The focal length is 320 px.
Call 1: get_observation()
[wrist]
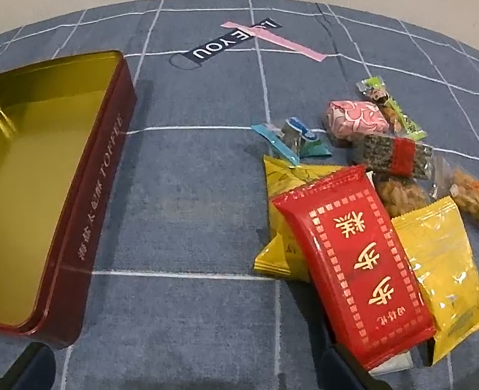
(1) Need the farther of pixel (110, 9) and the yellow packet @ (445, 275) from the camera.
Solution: Pixel (110, 9).
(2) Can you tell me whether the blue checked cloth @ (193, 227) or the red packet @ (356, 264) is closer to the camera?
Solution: The red packet.
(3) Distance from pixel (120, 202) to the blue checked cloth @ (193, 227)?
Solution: 57mm.
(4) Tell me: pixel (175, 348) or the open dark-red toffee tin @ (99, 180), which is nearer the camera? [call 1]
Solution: Pixel (175, 348).
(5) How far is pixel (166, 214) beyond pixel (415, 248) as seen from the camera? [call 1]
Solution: 36mm.
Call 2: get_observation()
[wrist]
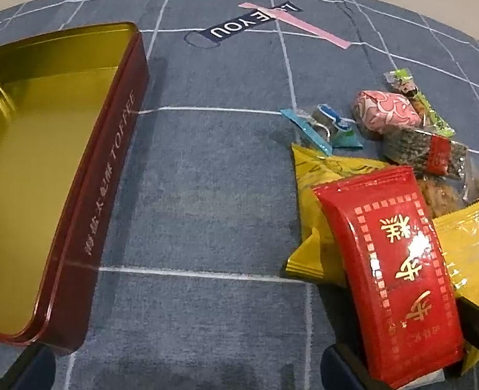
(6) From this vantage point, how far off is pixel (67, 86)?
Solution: 245mm.
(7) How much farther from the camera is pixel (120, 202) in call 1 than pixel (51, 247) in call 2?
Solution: 99mm.
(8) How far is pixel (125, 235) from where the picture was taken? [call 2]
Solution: 177mm.
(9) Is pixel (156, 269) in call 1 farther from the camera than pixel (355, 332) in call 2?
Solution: Yes.
